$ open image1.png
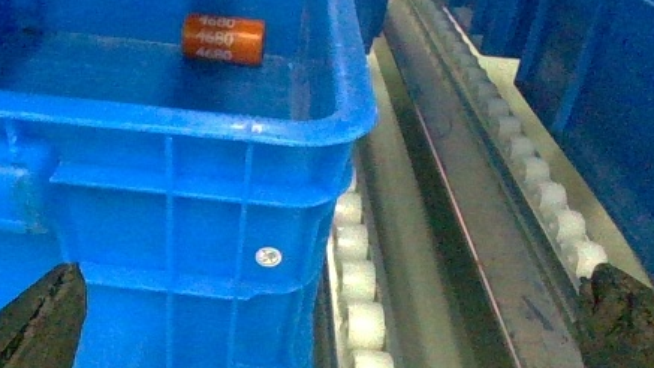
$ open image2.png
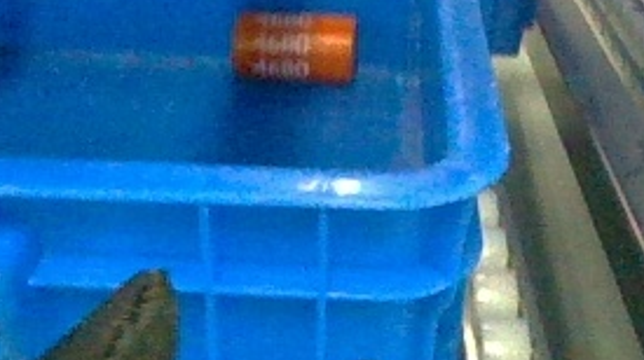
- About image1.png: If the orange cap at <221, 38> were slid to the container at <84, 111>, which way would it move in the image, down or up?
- down
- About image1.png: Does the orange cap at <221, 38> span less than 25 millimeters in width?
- no
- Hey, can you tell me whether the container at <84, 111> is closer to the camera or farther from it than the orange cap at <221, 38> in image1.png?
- closer
